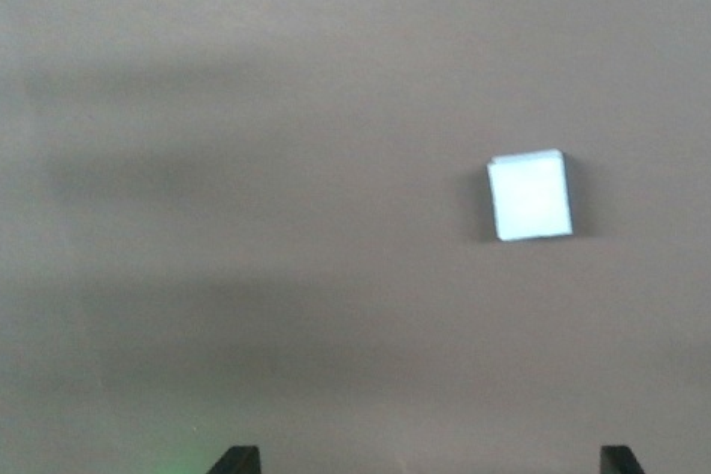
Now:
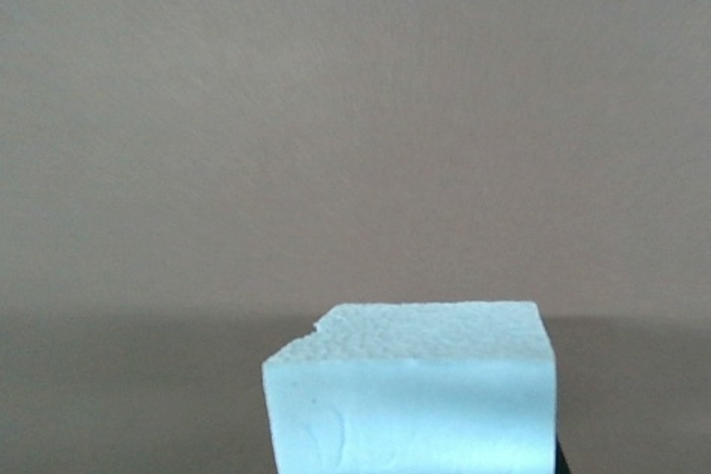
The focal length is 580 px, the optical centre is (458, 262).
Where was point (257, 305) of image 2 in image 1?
[451, 115]
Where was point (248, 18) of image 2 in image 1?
out of view
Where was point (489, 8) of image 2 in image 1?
out of view
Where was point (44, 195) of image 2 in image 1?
[346, 68]
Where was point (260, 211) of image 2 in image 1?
[452, 69]
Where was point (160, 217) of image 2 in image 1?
[404, 75]
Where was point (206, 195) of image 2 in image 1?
[426, 63]
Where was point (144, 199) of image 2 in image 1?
[395, 67]
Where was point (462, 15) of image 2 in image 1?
out of view
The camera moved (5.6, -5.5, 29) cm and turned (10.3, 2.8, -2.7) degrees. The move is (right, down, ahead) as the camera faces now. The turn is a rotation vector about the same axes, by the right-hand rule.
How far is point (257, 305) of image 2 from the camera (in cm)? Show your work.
Match in image 1: (451, 115)
Lens distortion: small
With the camera's turn undone = (451, 115) rotated by (-10.3, -2.8, 2.7) degrees = (427, 221)
Disparity in x = 427 - 257 = 170 px
Pixels from centre = 427 - 458 = -31 px
Depth = (focal length · move right - pixels from centre · move ahead) / disparity = (580 · 5.6 - (-31) · 29) / 170 = (3248 - (-899)) / 170 = 4147 / 170 = 24.4 cm
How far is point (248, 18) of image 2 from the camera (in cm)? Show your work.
Match in image 1: out of view, so can't triangulate
Depth by eye ≈ 22.3 cm
